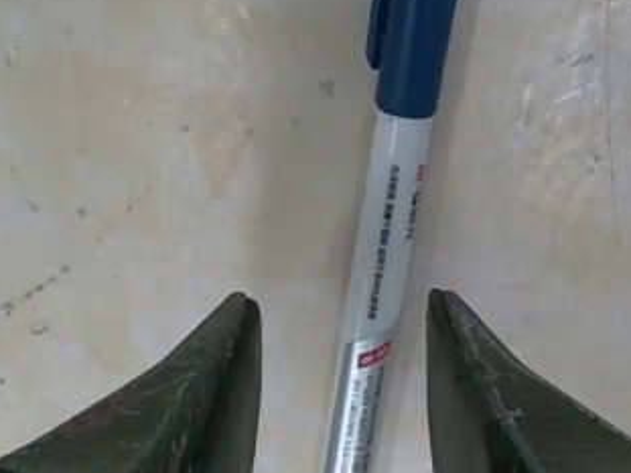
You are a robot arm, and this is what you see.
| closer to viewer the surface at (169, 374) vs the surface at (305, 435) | The surface at (169, 374). |
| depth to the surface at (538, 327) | 0.176 metres. |
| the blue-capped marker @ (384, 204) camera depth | 0.161 metres. |
